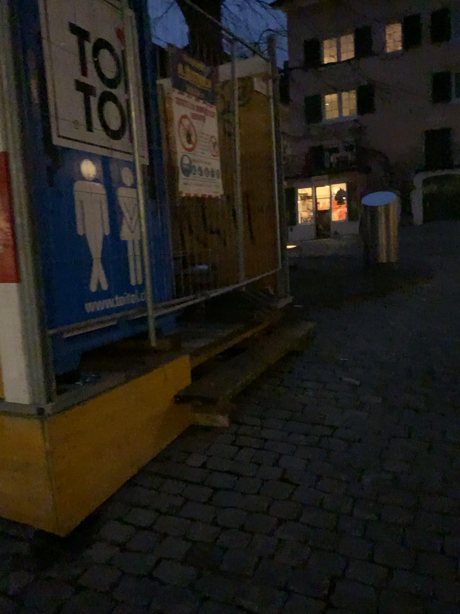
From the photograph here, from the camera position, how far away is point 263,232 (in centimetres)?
453

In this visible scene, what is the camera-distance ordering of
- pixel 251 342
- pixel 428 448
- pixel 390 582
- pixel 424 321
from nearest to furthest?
1. pixel 390 582
2. pixel 428 448
3. pixel 251 342
4. pixel 424 321

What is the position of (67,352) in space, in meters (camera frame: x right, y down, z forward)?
(-0.73, 0.24, 2.29)

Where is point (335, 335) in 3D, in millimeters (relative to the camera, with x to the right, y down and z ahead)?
(938, 313, 4473)

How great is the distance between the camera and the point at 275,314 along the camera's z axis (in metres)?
4.37

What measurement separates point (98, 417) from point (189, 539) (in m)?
0.65

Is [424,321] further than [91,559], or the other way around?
[424,321]

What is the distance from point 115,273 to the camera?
8.66 ft

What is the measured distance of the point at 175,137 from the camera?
3.02m

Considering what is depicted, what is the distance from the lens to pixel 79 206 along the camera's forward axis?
7.79 ft

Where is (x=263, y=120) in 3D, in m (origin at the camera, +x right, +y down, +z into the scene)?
(0.30, -1.56, 4.39)

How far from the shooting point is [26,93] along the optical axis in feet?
6.43

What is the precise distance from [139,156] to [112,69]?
0.45 meters

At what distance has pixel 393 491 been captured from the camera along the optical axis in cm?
227

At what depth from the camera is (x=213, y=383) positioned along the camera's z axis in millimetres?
2990

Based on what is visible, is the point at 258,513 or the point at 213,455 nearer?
the point at 258,513

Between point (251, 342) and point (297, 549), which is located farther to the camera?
point (251, 342)

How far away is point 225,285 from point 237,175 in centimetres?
87

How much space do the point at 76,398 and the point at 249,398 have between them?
1.28m

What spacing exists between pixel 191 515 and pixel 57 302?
109cm

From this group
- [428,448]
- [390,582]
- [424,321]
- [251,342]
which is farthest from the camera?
[424,321]

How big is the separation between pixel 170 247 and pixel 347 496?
5.48 feet

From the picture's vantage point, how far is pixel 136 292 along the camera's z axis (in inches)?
111
